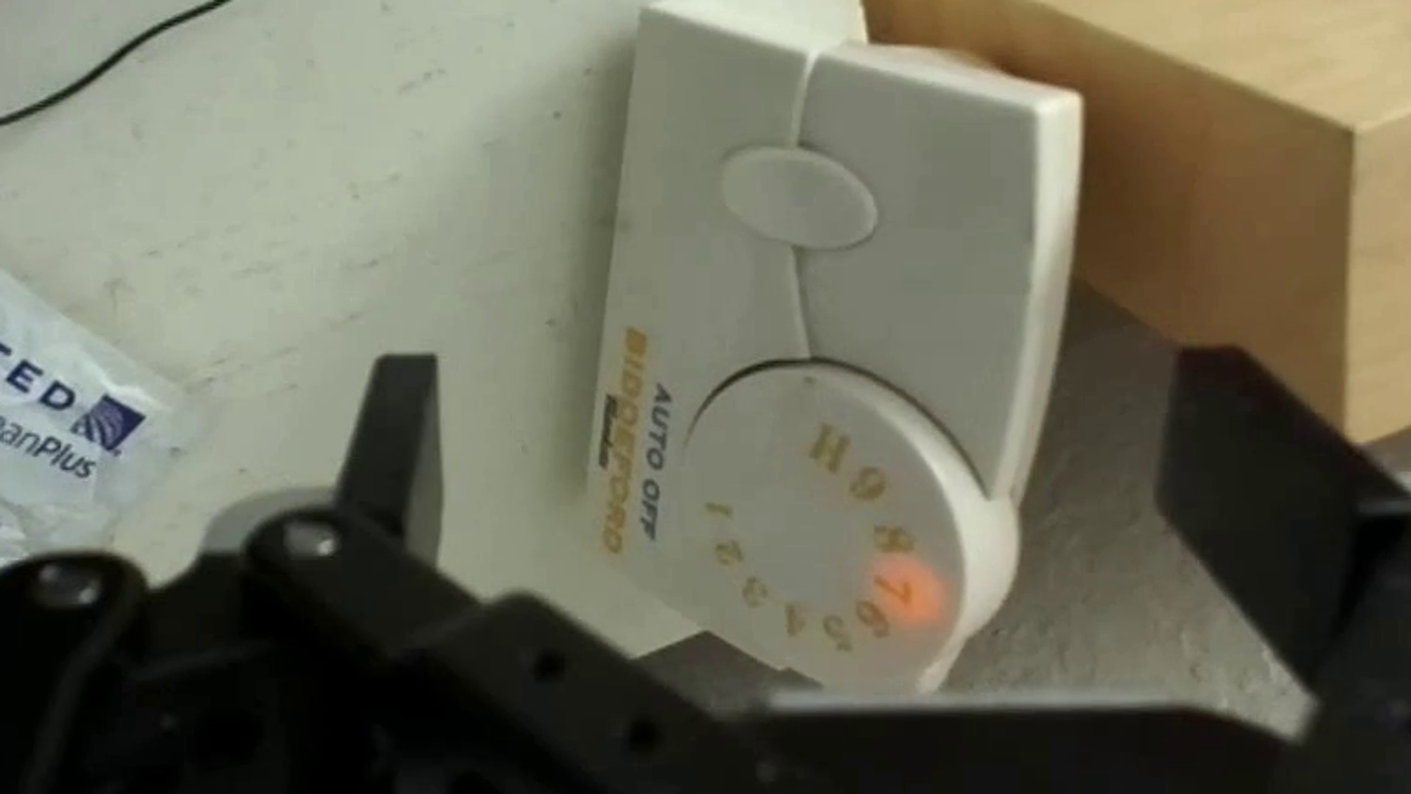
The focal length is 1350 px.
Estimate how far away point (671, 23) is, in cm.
21.6
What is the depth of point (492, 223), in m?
0.24
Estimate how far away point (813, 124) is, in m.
0.20
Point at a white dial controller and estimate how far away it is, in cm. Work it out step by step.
Pixel: (839, 273)
Endpoints: (767, 661), (872, 48)
Span in pixels = sqrt((872 - 767)^2 + (661 - 48)^2) = 622 px
Actual span ≈ 10.1 cm
Distance = focal length * actual span / span in pixels = 1350 * 10.1 / 622 = 21.9 cm
